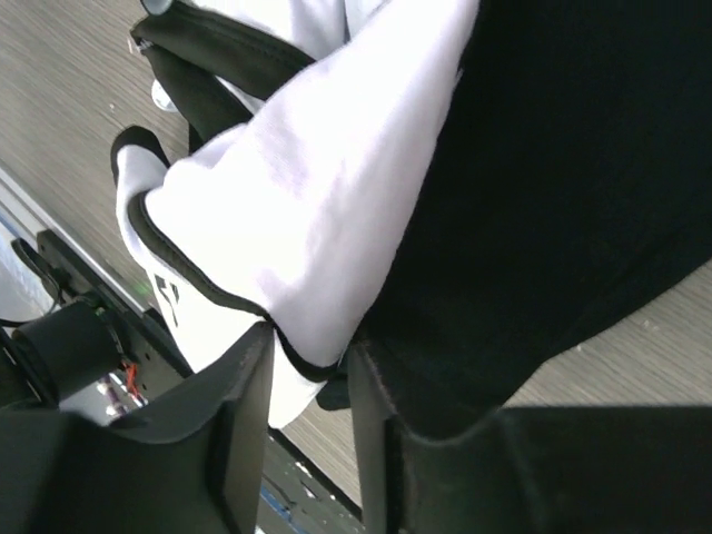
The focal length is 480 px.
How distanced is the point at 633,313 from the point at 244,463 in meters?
0.130

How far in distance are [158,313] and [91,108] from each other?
143mm

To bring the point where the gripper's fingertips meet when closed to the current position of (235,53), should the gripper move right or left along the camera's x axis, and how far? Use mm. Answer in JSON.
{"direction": "left", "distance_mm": 21}

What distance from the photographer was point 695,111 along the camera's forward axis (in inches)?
4.81

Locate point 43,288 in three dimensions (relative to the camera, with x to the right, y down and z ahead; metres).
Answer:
(-0.299, 0.021, 0.435)

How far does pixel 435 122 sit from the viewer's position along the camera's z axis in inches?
4.23

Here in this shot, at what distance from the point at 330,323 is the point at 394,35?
0.225 feet

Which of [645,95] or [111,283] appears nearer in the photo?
[645,95]

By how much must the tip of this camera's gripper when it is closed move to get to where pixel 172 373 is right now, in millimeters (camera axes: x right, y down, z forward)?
(-115, 55, 182)

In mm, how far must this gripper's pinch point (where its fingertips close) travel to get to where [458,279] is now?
52

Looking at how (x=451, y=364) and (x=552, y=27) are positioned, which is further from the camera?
(x=451, y=364)

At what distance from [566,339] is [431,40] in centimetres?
10.7

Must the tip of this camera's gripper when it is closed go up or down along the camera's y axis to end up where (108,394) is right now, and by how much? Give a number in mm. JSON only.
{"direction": "down", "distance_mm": 100}

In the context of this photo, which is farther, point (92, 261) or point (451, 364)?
point (92, 261)

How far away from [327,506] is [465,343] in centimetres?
19.6

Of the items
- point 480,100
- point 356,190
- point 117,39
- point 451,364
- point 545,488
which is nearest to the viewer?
point 545,488

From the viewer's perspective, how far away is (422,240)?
6.36 inches

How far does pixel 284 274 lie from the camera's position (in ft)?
0.390

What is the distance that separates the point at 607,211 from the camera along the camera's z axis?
137mm

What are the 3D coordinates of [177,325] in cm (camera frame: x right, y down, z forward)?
(-7.9, 2.6, 20.5)

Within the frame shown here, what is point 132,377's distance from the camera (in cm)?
36.7

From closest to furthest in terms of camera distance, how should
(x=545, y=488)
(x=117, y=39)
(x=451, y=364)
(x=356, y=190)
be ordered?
(x=545, y=488) → (x=356, y=190) → (x=451, y=364) → (x=117, y=39)

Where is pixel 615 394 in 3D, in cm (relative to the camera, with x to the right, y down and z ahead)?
(8.8, 4.3, 16.9)

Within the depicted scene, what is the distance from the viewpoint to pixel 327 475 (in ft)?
0.948

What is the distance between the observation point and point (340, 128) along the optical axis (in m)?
0.107

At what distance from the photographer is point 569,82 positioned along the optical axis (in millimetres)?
131

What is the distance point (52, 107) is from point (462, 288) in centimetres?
30.2
